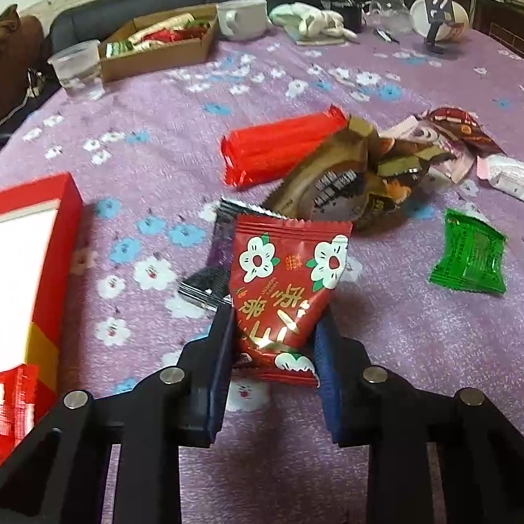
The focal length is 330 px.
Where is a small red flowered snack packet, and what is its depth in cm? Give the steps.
Pixel: (287, 270)
Edges: (277, 380), (294, 220)
Apparent size = sqrt((294 - 277)^2 + (380 - 220)^2) = 161 px
True size: about 5.8 cm
Depth = focal length * true size / apparent size = 330 * 5.8 / 161 = 11.9 cm
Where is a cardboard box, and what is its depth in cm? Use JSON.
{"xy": [184, 53], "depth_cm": 39.3}
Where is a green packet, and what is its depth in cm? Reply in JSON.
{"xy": [471, 262], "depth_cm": 15.0}
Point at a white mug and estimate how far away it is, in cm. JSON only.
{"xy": [242, 19], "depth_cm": 43.8}
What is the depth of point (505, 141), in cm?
25.4
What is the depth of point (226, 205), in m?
0.188
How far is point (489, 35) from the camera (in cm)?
100.9
